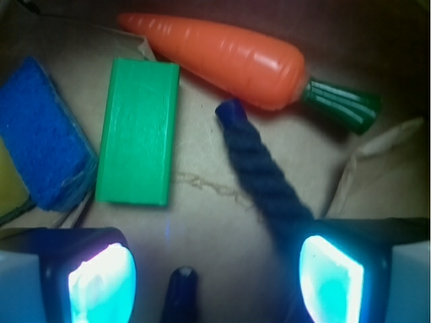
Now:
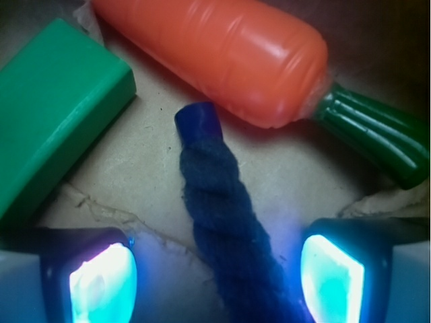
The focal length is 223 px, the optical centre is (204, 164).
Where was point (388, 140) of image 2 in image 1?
[345, 107]
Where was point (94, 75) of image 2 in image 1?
[166, 91]
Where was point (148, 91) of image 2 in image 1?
[191, 95]
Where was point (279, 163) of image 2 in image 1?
[283, 131]
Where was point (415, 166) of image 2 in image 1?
[362, 120]
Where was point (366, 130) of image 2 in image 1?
[332, 103]
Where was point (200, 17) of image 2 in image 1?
[227, 48]
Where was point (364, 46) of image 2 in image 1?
[330, 48]
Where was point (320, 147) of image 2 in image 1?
[309, 117]
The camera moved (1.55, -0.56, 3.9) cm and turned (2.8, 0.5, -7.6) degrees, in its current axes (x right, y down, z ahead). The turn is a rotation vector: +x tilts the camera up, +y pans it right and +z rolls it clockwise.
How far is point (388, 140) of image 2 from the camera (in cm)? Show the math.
Same point in image 1: (345, 107)
Lens distortion: too large to triangulate
Depth ≈ 4.8 cm
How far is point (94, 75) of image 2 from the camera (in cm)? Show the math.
Same point in image 1: (166, 91)
Lens distortion: small
Corrected for the turn = (166, 91) rotated by (-2.8, -0.5, 7.6) degrees = (174, 98)
Disparity in x = 174 - 94 = 80 px
Pixels from centre = 174 - 204 = -30 px
Depth = (focal length · move right - pixels from centre · move ahead) / disparity = (223 · 1.55 - (-30) · 3.9) / 80 = (345.65 - (-117)) / 80 = 462.65 / 80 = 5.8 cm
